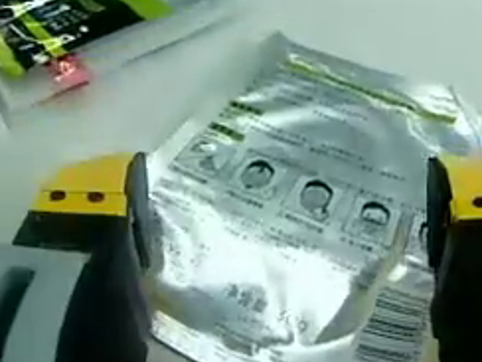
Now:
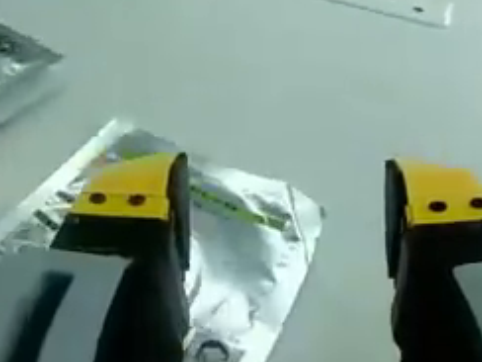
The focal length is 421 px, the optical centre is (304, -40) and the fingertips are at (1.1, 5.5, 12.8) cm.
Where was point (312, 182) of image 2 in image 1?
[474, 95]
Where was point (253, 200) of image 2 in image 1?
[427, 103]
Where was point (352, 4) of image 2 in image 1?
out of view
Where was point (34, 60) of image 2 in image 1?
out of view
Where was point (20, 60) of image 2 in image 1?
out of view
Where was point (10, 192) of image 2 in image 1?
[202, 99]
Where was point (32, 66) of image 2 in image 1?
out of view
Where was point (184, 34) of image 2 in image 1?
out of view
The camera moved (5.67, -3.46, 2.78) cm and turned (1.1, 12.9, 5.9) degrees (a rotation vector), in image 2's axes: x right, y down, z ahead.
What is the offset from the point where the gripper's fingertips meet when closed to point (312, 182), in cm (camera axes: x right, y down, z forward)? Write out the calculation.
In image 1: (474, 95)
Lens distortion: too large to triangulate
Depth ≈ 18.2 cm
Right of the camera ≈ 0.4 cm
Down from the camera ≈ 10.7 cm
Offset = (right, down, depth) - fingertips = (0.4, 10.7, 18.2) - (1.1, 5.5, 12.8) = (-0.7, 5.2, 5.4) cm
Between the fingers? no
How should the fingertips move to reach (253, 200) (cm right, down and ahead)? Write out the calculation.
In image 1: (427, 103)
Lens distortion: too large to triangulate
Depth ≈ 16.4 cm
Right of the camera ≈ -2.2 cm
Down from the camera ≈ 10.7 cm
Offset = (right, down, depth) - fingertips = (-2.2, 10.7, 16.4) - (1.1, 5.5, 12.8) = (-3.3, 5.2, 3.6) cm
Between the fingers? no
